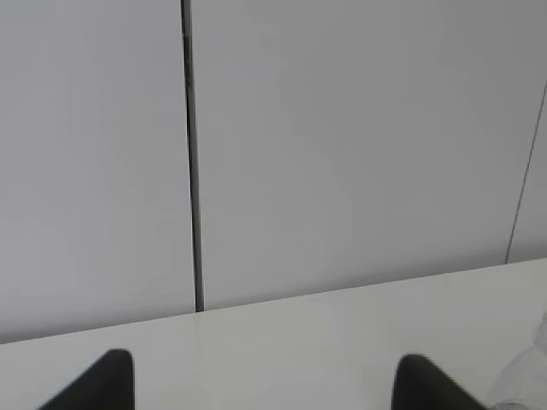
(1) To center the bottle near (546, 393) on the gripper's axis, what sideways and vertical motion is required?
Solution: Right 14.3 centimeters; down 9.8 centimeters.
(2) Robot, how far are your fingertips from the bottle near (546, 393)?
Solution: 21.2 centimeters.
